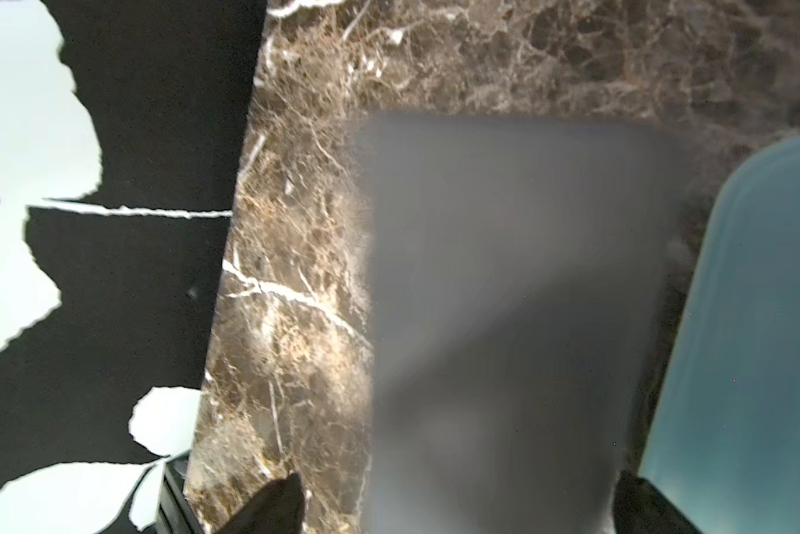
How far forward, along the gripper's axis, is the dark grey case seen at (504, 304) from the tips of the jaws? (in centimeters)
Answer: About 6.3 cm.
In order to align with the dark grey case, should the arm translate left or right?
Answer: Right.
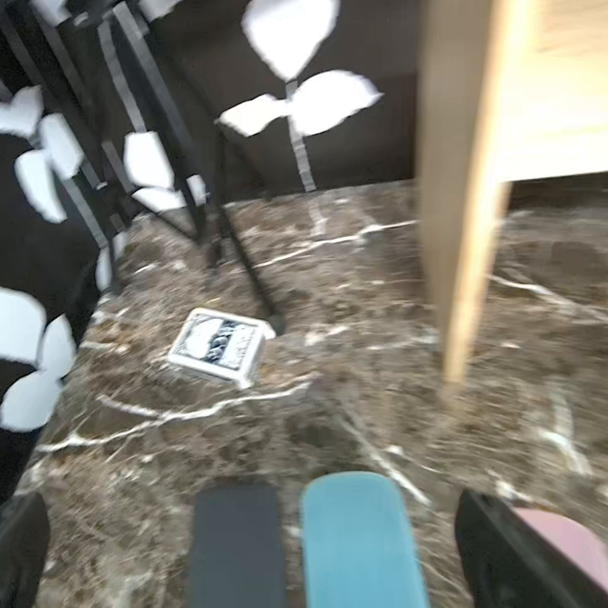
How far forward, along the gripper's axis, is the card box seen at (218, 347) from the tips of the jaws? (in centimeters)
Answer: About 29.1 cm.
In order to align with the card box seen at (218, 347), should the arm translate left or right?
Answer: Left.
